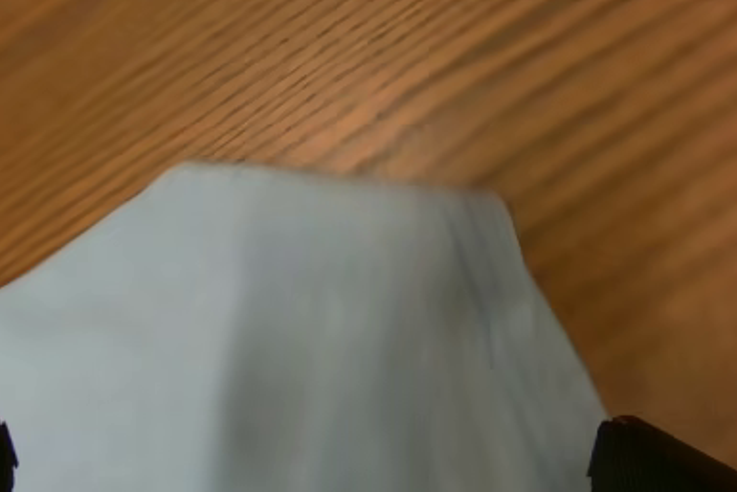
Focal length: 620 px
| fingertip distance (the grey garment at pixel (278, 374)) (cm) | 8.8 |
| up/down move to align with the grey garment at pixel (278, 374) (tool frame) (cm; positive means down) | 4.5 |
